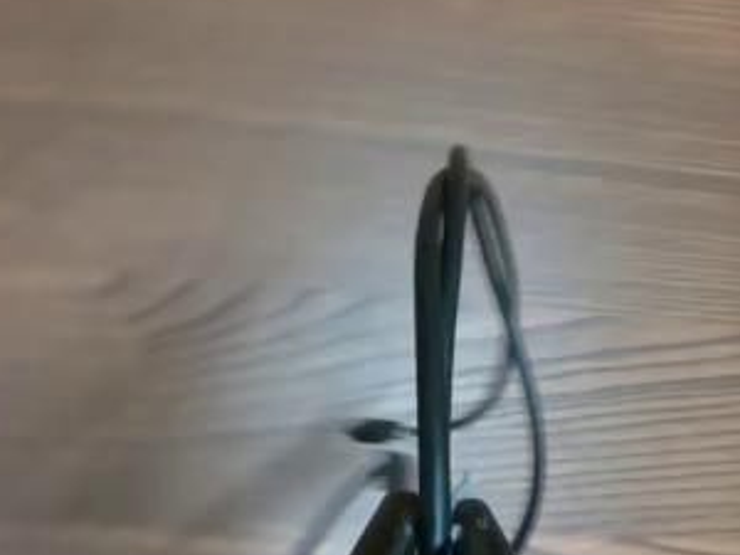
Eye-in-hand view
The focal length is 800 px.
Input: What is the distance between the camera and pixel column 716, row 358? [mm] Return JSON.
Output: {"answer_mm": 454}
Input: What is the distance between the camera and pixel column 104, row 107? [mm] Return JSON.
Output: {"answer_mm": 432}
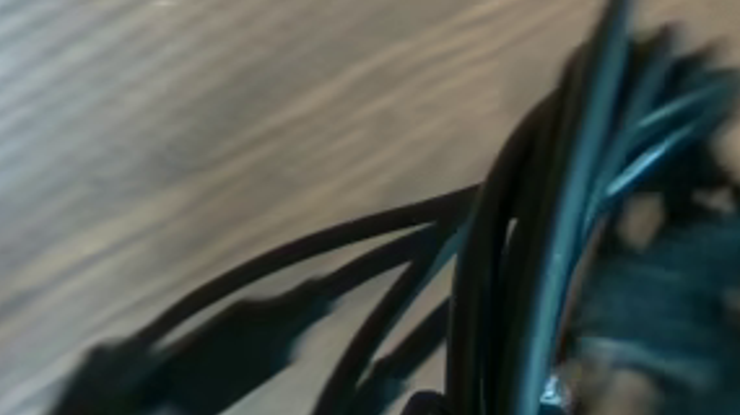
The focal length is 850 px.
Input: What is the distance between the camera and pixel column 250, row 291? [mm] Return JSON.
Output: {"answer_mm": 343}
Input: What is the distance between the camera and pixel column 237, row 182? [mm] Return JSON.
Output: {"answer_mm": 341}
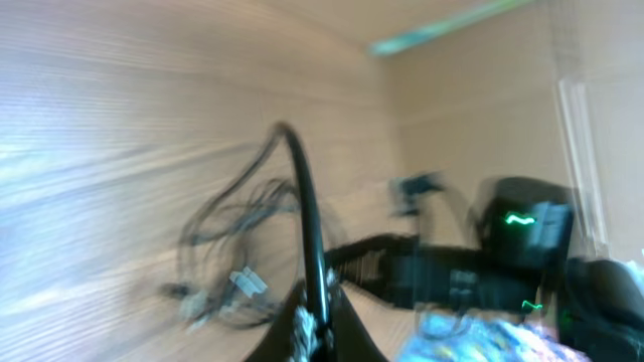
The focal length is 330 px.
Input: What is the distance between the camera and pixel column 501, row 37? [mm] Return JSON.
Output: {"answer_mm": 828}
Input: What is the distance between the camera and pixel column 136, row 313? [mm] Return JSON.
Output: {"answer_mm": 335}
